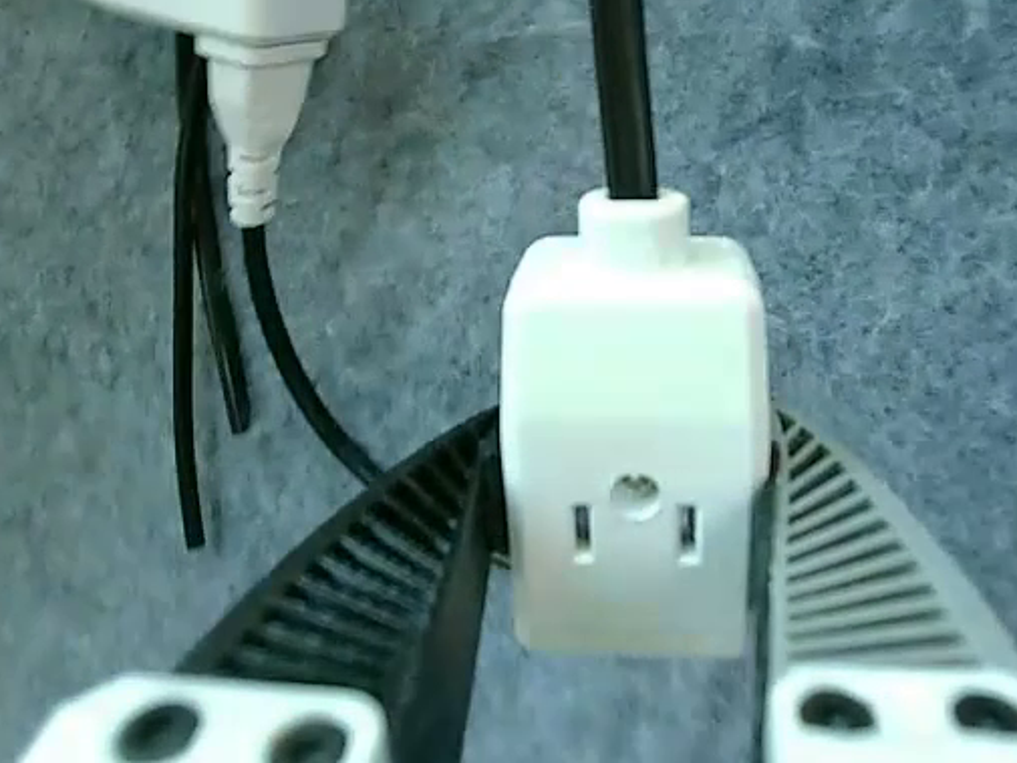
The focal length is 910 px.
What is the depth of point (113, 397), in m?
0.23
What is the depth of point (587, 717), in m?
0.18
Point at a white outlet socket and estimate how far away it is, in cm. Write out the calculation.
Pixel: (635, 341)
Endpoints: (500, 423), (770, 423)
Size in the image = 770 - 500 = 270 px
Physical size ≈ 3.3 cm
Depth = focal length * physical size / size in the image = 910 * 3.3 / 270 = 11.1 cm
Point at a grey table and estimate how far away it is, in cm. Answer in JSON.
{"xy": [997, 99], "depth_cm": 15.6}
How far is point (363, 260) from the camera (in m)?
0.20
